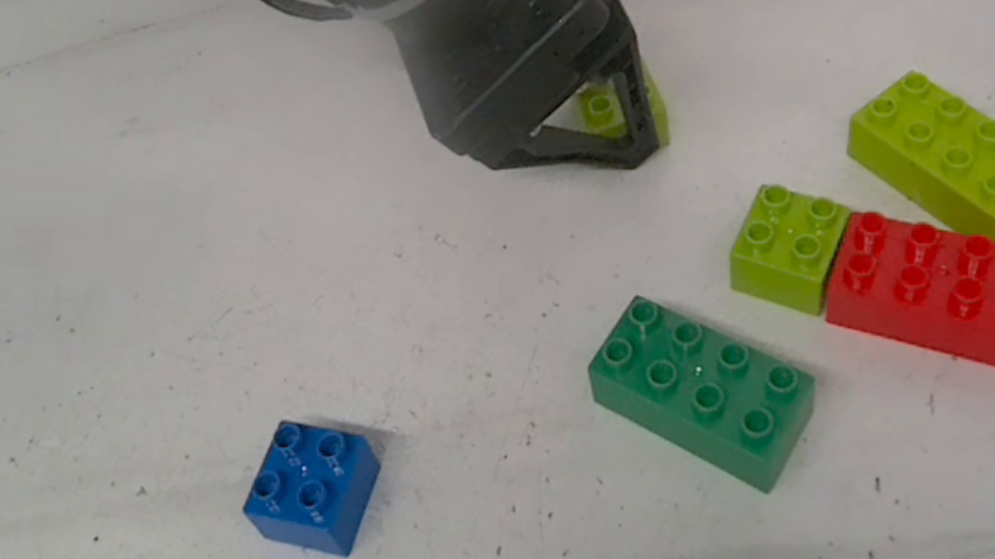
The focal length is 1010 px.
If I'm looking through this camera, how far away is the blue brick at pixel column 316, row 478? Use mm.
321
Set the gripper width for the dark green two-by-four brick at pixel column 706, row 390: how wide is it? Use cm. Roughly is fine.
3
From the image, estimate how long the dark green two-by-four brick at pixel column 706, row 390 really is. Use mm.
65
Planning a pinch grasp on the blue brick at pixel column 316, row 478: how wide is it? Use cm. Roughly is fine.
4
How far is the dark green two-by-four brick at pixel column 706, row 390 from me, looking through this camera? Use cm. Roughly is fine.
31
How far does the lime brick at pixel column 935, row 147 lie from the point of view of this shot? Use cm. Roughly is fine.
35
